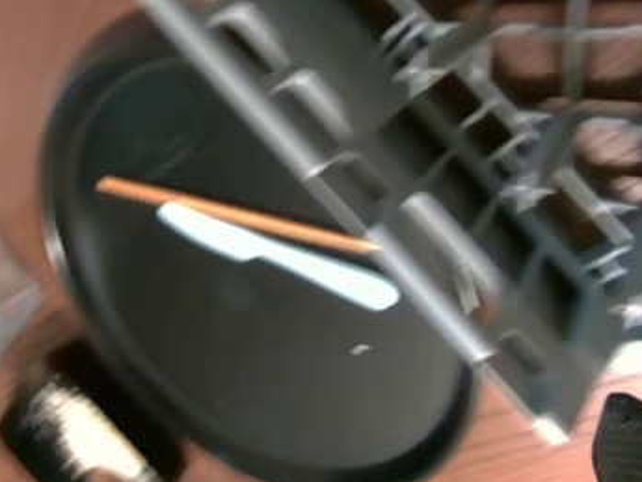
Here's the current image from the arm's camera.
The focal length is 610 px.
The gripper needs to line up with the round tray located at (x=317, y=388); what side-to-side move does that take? Right 2 cm
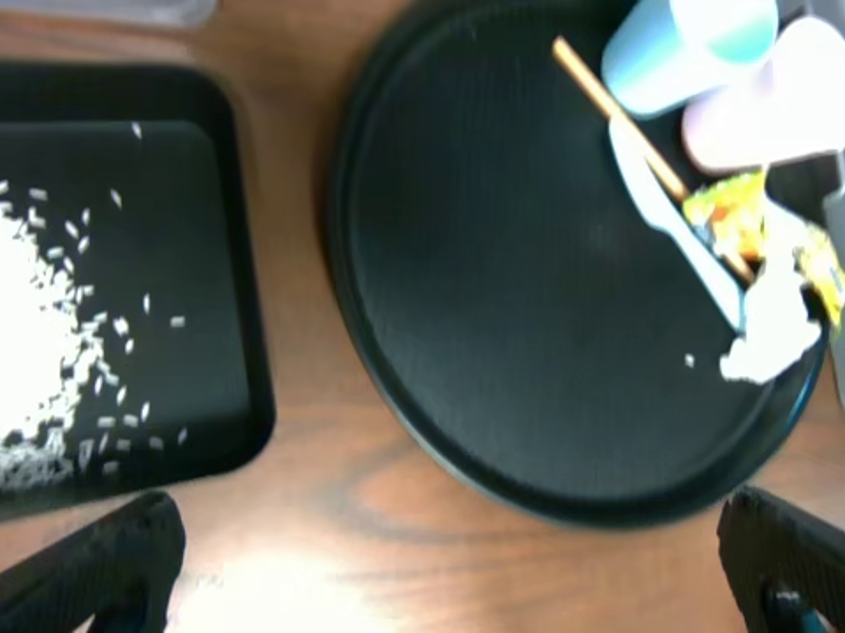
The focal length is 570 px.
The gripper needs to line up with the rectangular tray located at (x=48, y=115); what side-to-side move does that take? Left 19 cm
